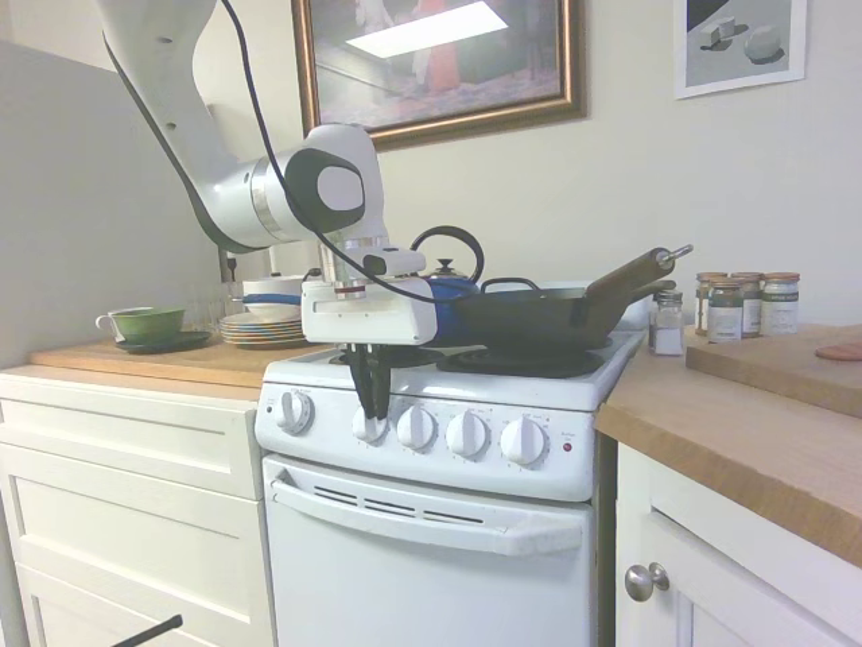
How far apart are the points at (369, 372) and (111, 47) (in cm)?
41.4
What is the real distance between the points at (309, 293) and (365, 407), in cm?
16.4
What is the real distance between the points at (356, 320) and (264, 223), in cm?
16.3
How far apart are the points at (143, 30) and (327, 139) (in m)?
0.194
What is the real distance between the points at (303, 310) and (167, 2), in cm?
37.0
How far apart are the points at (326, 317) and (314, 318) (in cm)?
2.3
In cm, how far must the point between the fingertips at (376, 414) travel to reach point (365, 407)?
1.7
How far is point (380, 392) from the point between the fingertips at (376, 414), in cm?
3.5
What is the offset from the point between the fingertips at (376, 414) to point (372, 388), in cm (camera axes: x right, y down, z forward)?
-0.3, -3.5, -1.9
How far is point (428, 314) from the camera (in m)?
0.605
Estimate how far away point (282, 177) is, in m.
0.513
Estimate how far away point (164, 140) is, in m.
0.534
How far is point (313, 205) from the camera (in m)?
0.522
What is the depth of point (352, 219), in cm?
56.8
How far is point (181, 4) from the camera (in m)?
0.423
